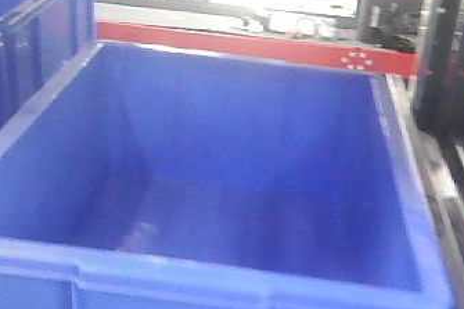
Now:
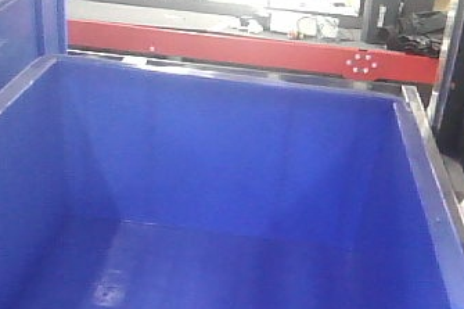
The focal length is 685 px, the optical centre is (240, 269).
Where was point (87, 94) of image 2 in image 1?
[126, 73]
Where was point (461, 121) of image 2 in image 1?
[437, 103]
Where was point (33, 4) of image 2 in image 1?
[70, 2]
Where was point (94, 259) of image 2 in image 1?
[132, 206]
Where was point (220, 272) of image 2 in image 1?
[234, 217]
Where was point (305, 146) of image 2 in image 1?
[302, 115]
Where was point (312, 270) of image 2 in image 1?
[308, 216]
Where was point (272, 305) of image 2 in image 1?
[276, 240]
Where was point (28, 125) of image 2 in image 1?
[84, 95]
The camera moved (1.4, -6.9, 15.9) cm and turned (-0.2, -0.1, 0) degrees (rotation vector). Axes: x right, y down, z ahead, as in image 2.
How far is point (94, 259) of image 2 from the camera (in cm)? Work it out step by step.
Same point in image 1: (132, 206)
Lens distortion: small
Without the rotation = (132, 206) rotated by (0.2, 0.1, 0) degrees = (133, 204)
Parallax in y = 204 − 259 = -55 px
Pixels from centre = 204 − 269 = -65 px
Depth = (focal length × move down − pixels from centre × move ahead) ÷ parallax = (685 × (-6.9) − (-65) × 15.9) ÷ (-55) = (-4726.5 − (-1033.5)) ÷ (-55) = -3693 ÷ (-55) = 67.1 cm
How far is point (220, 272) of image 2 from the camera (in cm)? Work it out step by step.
Same point in image 1: (234, 217)
Lens distortion: small
Without the rotation = (234, 217) rotated by (0.2, 0.1, 0) degrees = (235, 215)
Parallax in y = 215 − 272 = -57 px
Pixels from centre = 215 − 269 = -54 px
Depth = (focal length × move down − pixels from centre × move ahead) ÷ parallax = (685 × (-6.9) − (-54) × 15.9) ÷ (-57) = (-4726.5 − (-858.6)) ÷ (-57) = -3867.9 ÷ (-57) = 67.9 cm
